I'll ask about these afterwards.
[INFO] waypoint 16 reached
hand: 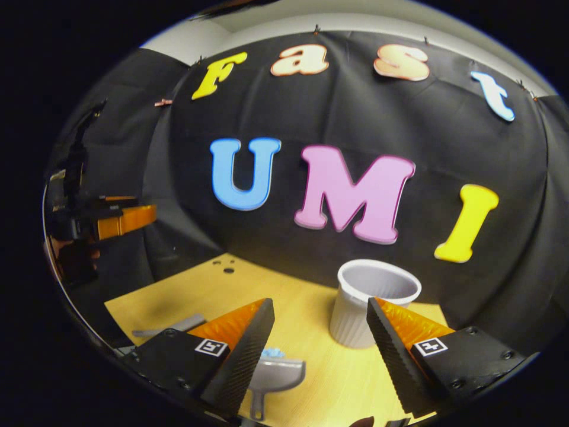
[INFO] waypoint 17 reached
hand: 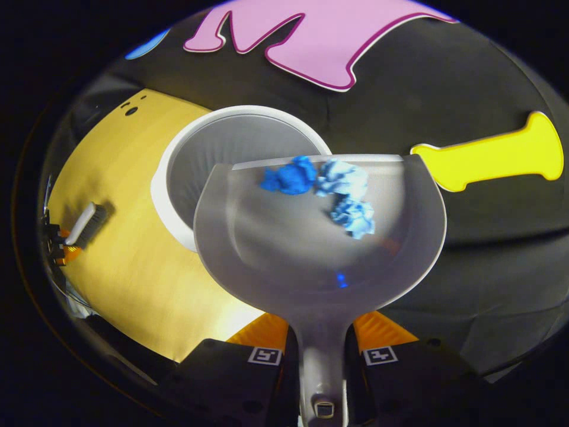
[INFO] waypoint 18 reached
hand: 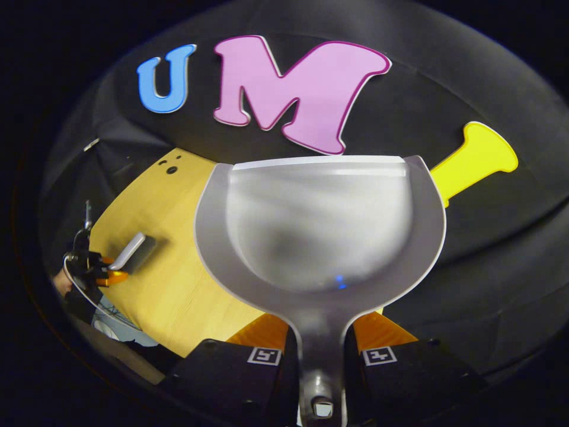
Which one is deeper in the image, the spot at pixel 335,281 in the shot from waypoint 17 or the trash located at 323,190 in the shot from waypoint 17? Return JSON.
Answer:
{"value": "trash located at 323,190 in the shot from waypoint 17"}
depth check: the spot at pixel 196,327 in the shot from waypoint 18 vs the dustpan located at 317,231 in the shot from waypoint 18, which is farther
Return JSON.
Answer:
{"value": "spot at pixel 196,327 in the shot from waypoint 18"}
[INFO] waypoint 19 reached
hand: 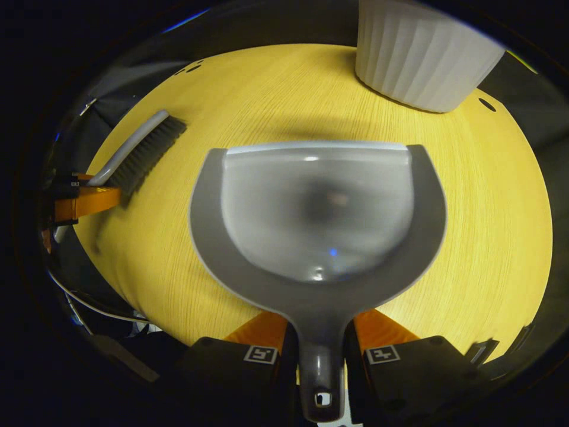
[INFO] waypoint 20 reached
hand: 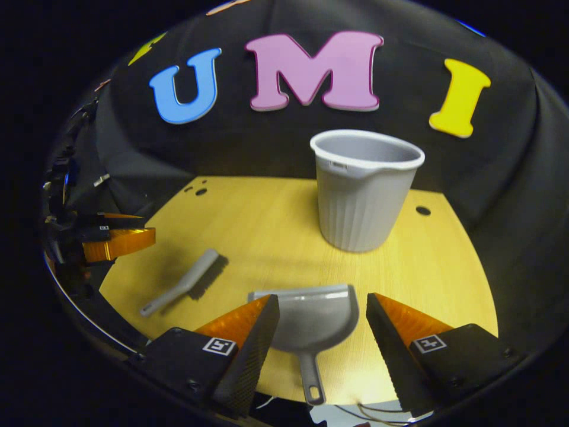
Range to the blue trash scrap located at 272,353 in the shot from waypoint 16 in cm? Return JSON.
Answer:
{"value_cm": 40.3}
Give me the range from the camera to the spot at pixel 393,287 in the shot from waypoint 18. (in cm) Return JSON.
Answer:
{"value_cm": 11.1}
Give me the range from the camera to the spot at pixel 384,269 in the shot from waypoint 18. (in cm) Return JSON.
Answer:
{"value_cm": 13.7}
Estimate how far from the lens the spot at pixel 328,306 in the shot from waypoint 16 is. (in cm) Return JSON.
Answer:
{"value_cm": 65.6}
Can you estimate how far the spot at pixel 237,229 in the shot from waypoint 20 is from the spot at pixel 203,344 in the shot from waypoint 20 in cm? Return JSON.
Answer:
{"value_cm": 44.5}
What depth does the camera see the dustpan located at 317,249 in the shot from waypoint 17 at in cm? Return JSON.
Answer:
{"value_cm": 16.5}
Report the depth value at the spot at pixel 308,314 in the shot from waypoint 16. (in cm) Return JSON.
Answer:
{"value_cm": 60.6}
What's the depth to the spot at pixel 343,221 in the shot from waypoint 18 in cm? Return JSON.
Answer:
{"value_cm": 16.2}
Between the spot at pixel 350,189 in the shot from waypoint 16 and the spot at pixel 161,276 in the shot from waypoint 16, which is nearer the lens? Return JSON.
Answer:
{"value": "spot at pixel 350,189 in the shot from waypoint 16"}
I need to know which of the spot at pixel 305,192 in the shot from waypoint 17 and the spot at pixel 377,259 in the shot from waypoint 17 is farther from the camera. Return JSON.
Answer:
{"value": "spot at pixel 305,192 in the shot from waypoint 17"}
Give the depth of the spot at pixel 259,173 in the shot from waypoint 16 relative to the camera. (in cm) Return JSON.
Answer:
{"value_cm": 69.6}
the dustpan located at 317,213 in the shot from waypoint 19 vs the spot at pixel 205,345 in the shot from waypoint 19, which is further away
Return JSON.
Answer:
{"value": "dustpan located at 317,213 in the shot from waypoint 19"}
